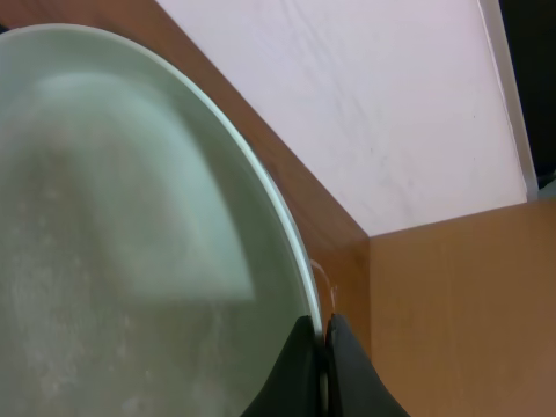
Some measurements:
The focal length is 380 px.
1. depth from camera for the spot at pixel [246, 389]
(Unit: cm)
11.0 cm.
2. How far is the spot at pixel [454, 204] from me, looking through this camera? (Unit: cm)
It's 77.2 cm away.
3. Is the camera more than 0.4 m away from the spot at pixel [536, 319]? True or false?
true
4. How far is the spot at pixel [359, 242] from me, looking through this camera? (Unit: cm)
About 85.8 cm.
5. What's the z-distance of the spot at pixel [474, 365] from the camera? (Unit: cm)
Looks like 65.1 cm.
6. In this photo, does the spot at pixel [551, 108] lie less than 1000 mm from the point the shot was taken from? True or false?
true
